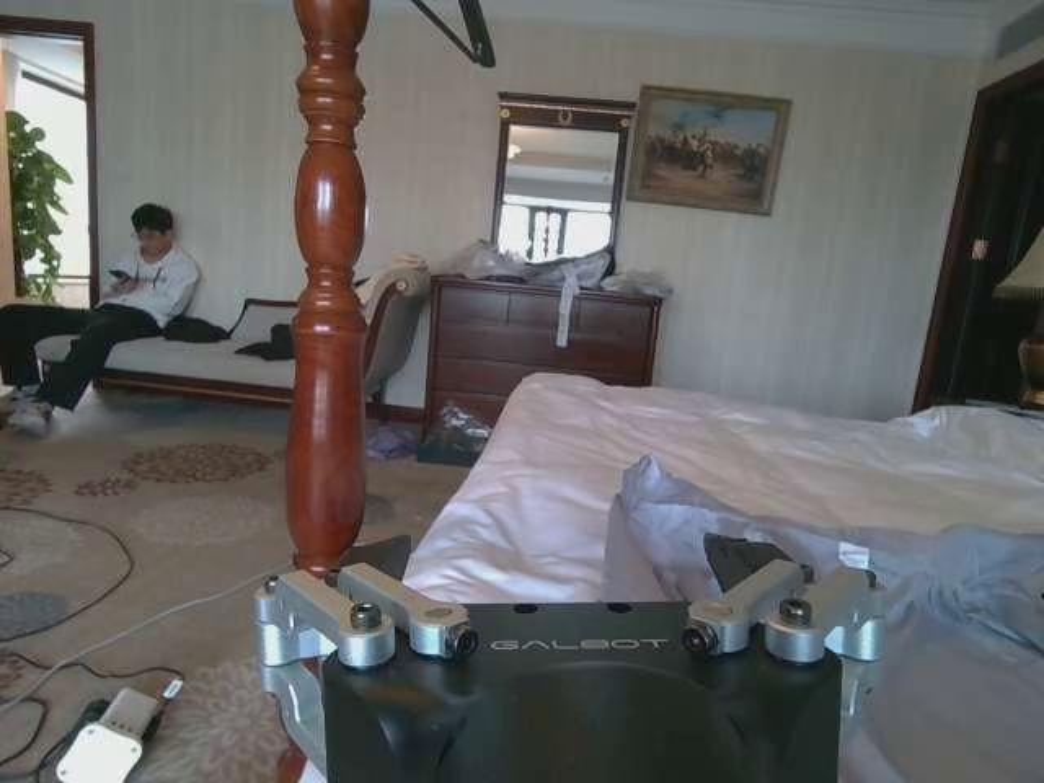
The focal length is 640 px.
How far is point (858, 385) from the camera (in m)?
3.726
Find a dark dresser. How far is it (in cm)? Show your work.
Pixel: (495, 330)
Edge pixels: (430, 351), (653, 365)
Apparent size = √((653 − 430)² + (365 − 351)²) = 223 px
Physical size ≈ 115.5 cm
Depth = focal length × physical size ÷ apparent size = 640 × 115.5 ÷ 223 = 331.5 cm
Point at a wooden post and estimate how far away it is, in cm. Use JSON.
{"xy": [328, 423], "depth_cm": 75.9}
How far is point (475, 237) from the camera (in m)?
3.734
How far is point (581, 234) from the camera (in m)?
3.646
